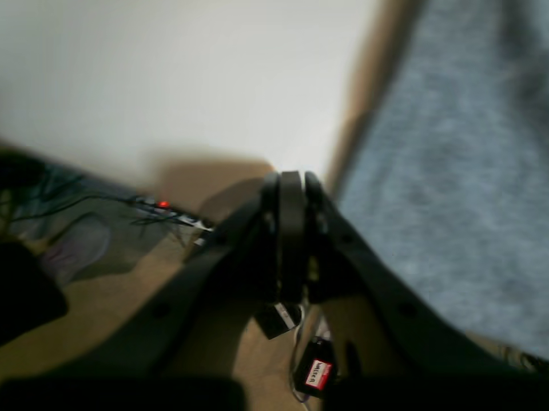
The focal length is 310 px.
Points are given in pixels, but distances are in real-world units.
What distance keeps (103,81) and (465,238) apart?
0.505ft

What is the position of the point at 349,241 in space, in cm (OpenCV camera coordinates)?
(2.1, 1.0, 8.5)

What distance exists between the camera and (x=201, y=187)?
12.0 centimetres

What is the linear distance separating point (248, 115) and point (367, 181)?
2.07 inches

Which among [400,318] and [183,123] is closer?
[400,318]

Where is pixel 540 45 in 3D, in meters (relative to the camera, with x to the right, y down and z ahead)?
(0.106, -0.064, 0.118)

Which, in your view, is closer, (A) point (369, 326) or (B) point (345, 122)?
(A) point (369, 326)

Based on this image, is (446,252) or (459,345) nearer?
(459,345)

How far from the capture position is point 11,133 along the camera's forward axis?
0.115 m

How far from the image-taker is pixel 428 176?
122 mm

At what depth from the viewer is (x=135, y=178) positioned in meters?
0.119

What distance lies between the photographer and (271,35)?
0.115 metres

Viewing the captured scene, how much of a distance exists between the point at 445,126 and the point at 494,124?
2.1 cm

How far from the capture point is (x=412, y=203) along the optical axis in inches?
4.85

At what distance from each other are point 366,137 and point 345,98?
0.67 inches

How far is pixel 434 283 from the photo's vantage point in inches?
5.08

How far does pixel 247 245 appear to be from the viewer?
8.6 centimetres

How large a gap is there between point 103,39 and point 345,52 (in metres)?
0.088

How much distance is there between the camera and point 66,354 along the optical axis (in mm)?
849

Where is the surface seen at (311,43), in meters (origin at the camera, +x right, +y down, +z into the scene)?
(0.014, -0.061, 0.116)

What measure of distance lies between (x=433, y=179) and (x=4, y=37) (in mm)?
165
